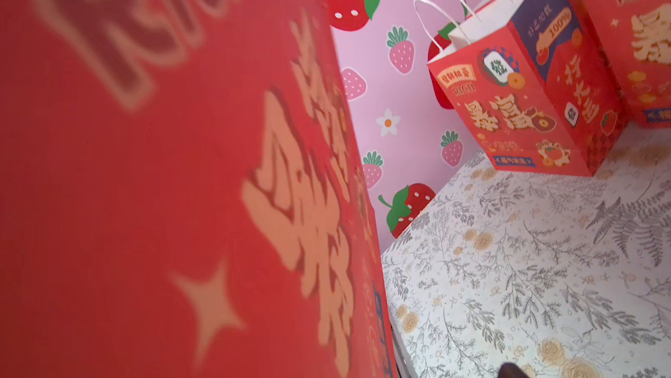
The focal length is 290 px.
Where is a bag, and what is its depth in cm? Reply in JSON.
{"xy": [520, 72], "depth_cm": 39.9}
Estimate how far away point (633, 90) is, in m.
0.417
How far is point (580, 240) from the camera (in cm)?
41.9
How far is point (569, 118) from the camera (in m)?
0.428
